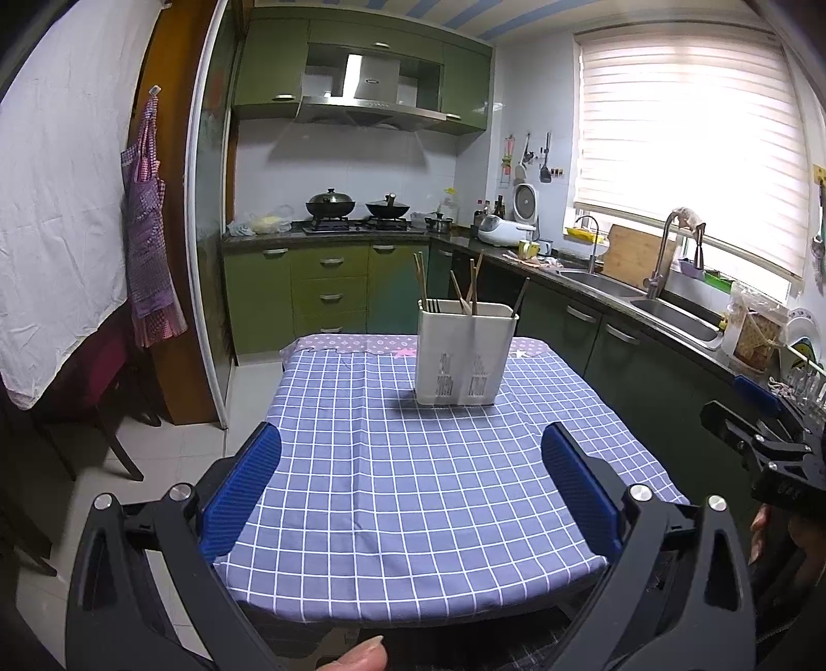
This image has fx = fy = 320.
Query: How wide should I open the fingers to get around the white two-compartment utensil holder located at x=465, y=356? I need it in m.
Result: 0.137
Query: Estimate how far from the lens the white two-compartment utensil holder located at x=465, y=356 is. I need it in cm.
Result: 46.5
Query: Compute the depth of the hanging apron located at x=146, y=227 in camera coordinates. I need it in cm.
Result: 80.0
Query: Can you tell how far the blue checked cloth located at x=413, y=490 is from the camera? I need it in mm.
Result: 344
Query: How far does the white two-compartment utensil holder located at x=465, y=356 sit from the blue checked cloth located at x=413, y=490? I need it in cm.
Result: 20.9
